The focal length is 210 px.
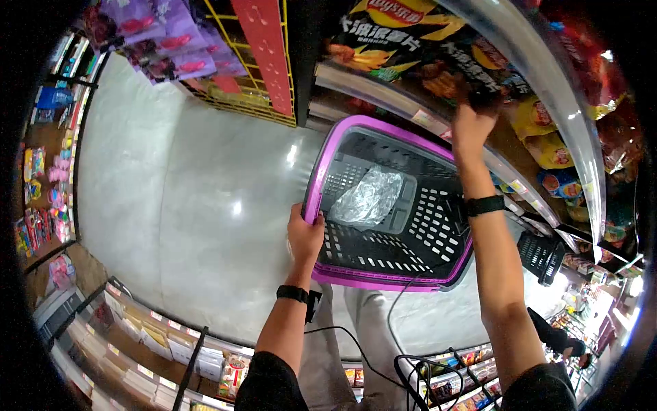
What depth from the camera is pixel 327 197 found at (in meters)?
0.917

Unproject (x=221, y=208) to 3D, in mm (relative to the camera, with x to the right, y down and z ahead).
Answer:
(-537, 1, 922)

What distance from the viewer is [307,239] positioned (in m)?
0.451

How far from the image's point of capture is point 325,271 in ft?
1.740

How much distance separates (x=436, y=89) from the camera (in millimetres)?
283

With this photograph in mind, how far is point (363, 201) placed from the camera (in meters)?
0.933

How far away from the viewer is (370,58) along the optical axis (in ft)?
0.760

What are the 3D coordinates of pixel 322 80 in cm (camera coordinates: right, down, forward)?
(-1.6, -22.2, 31.8)

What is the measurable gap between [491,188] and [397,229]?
2.533 feet

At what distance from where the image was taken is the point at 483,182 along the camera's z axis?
0.249 metres

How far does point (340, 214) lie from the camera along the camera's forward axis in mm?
934

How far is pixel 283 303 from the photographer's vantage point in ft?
1.137

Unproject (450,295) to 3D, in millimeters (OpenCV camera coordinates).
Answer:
(864, 637, 1260)
